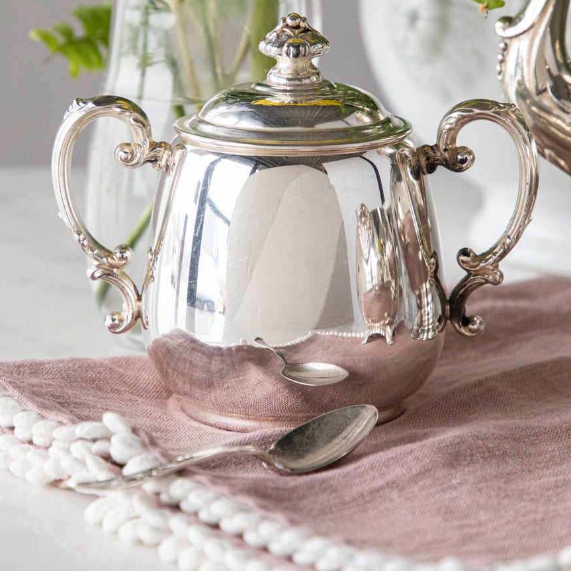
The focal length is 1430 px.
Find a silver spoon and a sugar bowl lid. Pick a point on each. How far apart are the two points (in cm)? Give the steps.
Silver spoon: at (280, 452), depth ≈ 49.1 cm
Sugar bowl lid: at (292, 107), depth ≈ 50.3 cm
Offset in the image plane ≈ 11.9 cm
Depth offset = 50.3 − 49.1 = 1.2 cm
Distance = √(offset in the image plane² + depth offset²) = √(11.9² + 1.2²) = 12.0 cm
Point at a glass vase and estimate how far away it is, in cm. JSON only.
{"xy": [180, 67], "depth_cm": 61.8}
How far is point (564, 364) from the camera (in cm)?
58.2
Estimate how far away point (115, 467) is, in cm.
47.7
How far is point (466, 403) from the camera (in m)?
0.550
